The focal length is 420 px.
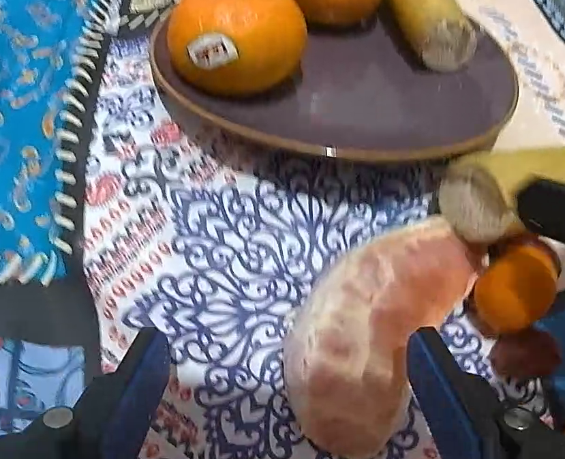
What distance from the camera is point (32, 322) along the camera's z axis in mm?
133

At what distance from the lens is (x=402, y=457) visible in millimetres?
121

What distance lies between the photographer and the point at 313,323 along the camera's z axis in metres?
0.123

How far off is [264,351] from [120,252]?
6.4 centimetres

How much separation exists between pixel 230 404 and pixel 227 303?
3.6cm

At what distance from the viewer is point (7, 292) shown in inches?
5.40

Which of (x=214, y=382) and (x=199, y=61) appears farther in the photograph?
(x=199, y=61)

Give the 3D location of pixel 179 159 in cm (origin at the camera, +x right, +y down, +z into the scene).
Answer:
(-4.3, -2.9, 16.9)

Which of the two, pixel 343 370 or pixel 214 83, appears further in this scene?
pixel 214 83

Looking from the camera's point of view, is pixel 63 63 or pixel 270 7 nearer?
pixel 270 7

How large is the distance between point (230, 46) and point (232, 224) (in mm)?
69

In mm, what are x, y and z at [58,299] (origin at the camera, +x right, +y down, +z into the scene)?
(-84, 26, 140)

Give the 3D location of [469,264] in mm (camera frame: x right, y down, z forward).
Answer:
(71, 14, 148)

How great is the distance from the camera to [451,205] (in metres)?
0.155

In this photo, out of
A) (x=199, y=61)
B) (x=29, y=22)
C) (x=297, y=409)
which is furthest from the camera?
(x=29, y=22)

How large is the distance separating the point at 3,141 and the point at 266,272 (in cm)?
14.5

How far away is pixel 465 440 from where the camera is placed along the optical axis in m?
0.066

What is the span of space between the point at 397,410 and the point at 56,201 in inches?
5.99

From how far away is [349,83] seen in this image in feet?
0.648

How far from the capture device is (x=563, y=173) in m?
0.149

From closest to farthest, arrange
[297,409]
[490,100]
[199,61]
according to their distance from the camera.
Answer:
[297,409], [199,61], [490,100]

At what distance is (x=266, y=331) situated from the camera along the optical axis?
141 mm
